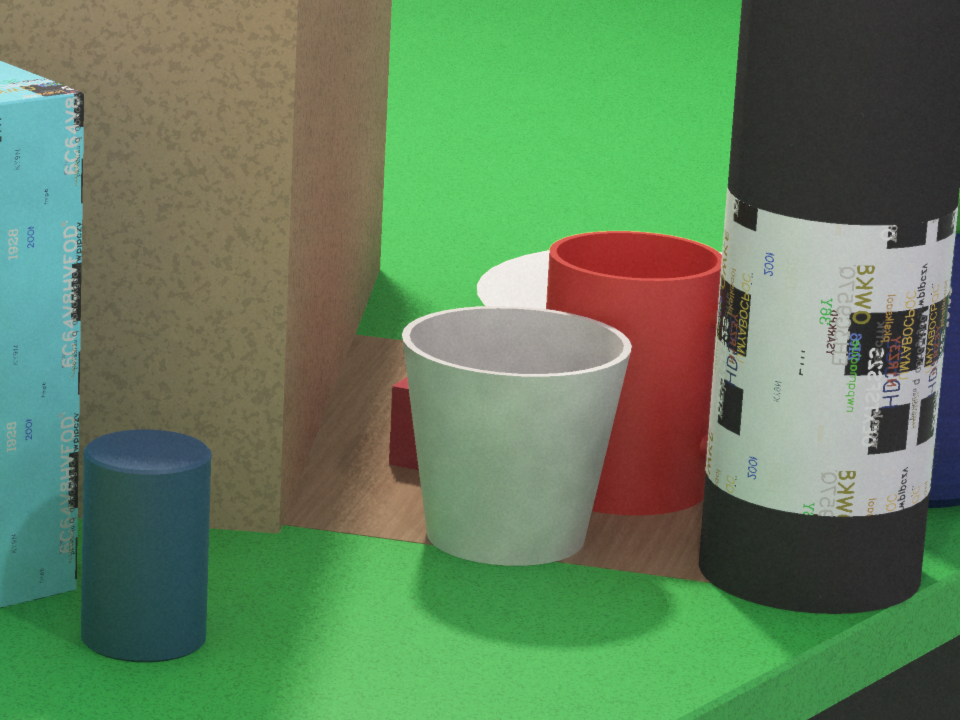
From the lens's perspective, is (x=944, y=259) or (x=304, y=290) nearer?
(x=944, y=259)

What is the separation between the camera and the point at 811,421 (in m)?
1.26

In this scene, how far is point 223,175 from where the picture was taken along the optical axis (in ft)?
4.24

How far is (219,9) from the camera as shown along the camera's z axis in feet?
4.18

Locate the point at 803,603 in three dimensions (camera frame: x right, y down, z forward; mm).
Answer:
(124, 93, 1283)

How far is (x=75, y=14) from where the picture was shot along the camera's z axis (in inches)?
50.31

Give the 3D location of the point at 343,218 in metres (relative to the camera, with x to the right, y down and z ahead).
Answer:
(-0.061, -0.063, 1.497)

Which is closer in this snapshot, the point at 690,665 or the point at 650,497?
the point at 690,665

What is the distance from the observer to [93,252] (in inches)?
51.44

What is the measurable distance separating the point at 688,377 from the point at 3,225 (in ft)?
1.01

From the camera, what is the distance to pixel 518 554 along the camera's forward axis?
131.3 cm

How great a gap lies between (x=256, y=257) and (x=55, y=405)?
0.11 meters

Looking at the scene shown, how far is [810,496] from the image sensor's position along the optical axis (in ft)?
4.17

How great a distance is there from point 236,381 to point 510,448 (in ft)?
0.37

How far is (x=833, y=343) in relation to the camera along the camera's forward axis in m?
1.25

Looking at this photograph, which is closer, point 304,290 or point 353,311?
point 304,290

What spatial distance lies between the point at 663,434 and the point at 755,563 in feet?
0.33
